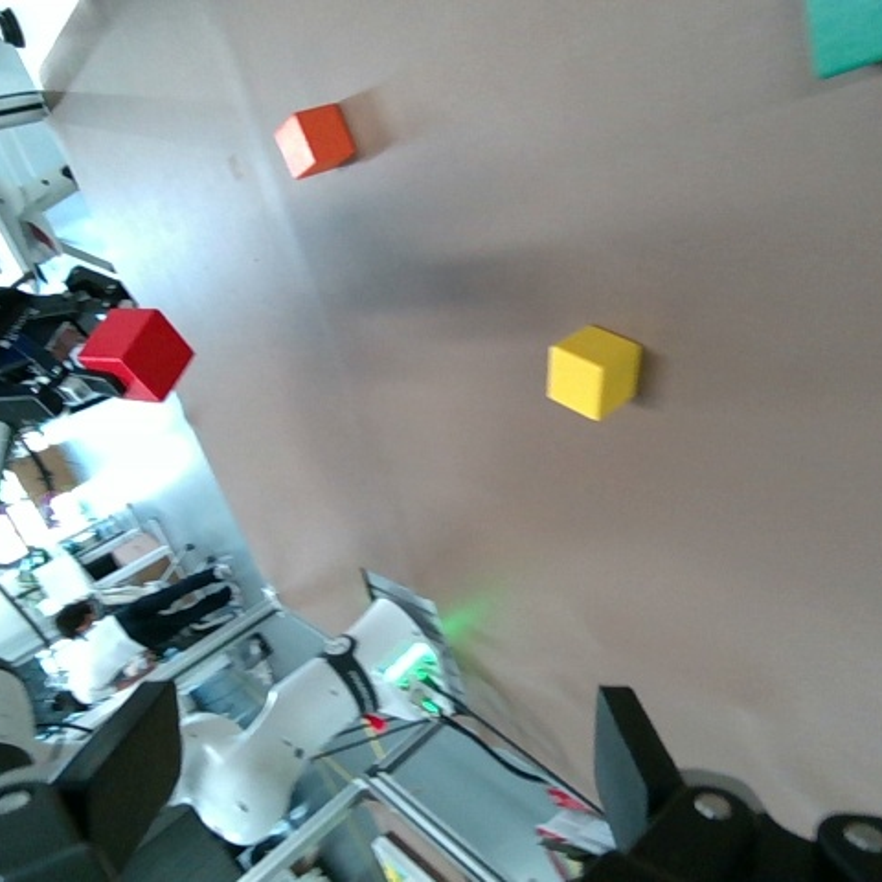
Query: Assuming they are the same real size, which would fill more of this camera's frame, the red block at pixel 313,138 or the blue block at pixel 851,32?
Result: the blue block
Query: If something is placed just left of the blue block at pixel 851,32 in the picture, is it on the side of the blue block at pixel 851,32 that faces the red block at pixel 313,138?
Result: yes
Query: Suppose both were swapped for identical balls at the same spots. Which ball would appear tinier, the blue block at pixel 851,32 or the red block at pixel 313,138?
Result: the red block
